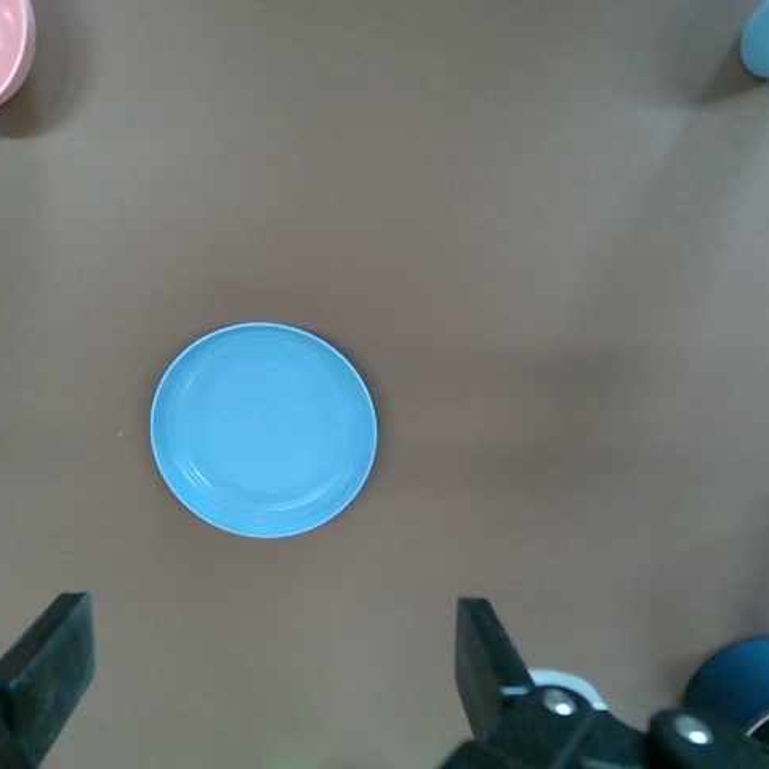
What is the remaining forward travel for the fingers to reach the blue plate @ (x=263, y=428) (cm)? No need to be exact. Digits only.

40

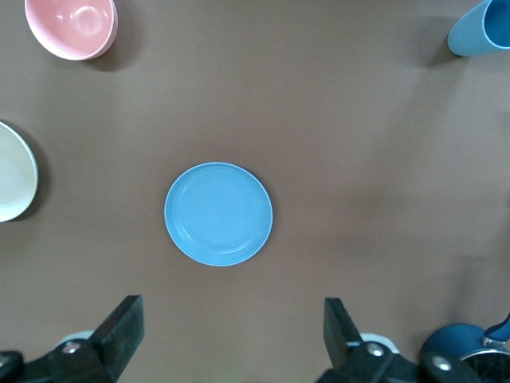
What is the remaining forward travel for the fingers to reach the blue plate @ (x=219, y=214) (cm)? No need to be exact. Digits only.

42

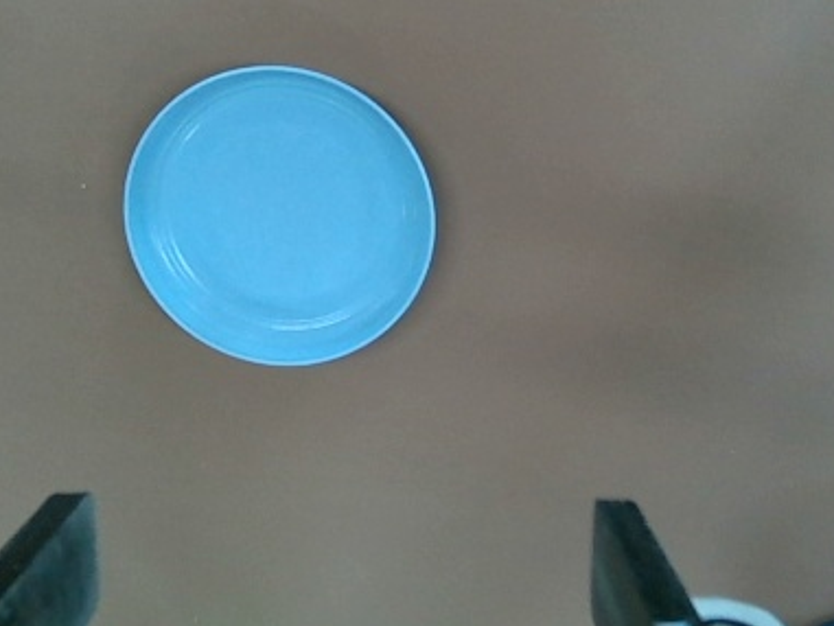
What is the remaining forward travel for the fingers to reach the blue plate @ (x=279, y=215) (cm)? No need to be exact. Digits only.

40

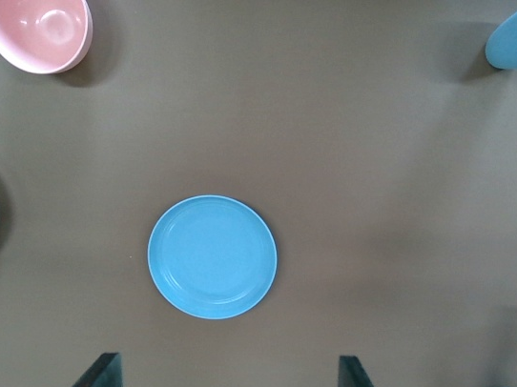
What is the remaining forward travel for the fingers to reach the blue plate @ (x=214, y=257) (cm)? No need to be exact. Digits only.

42

